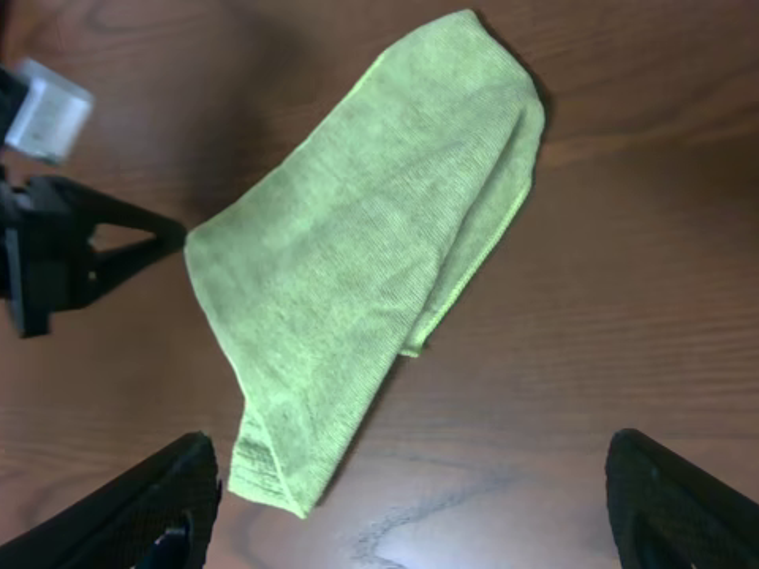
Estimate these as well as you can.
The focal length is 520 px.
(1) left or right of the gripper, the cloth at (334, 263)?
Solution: left
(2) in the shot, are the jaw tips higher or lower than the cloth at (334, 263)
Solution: lower
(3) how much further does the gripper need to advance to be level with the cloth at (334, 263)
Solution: ~24.5 cm
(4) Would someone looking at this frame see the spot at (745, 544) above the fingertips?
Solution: no
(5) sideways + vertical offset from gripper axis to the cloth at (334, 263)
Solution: 4.9 cm to the left / 6.0 cm down
